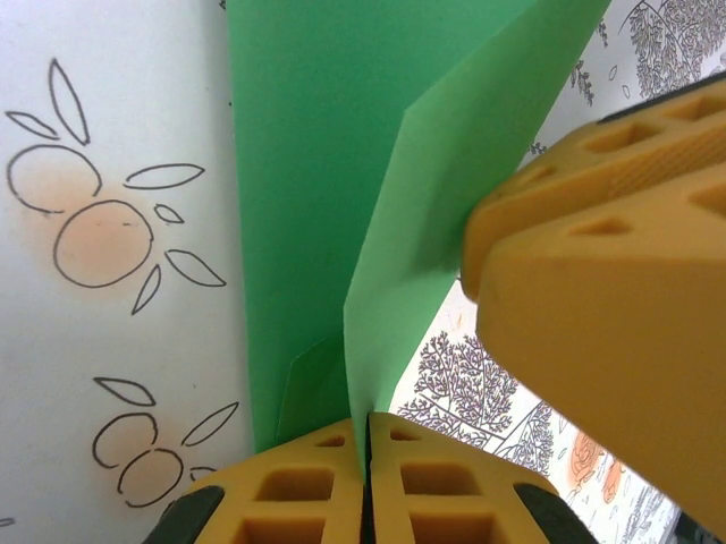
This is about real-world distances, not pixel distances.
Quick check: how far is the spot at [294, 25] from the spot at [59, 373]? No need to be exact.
Approximately 6 cm

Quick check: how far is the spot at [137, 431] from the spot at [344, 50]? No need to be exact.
Approximately 7 cm

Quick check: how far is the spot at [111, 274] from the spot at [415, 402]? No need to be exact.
Approximately 7 cm

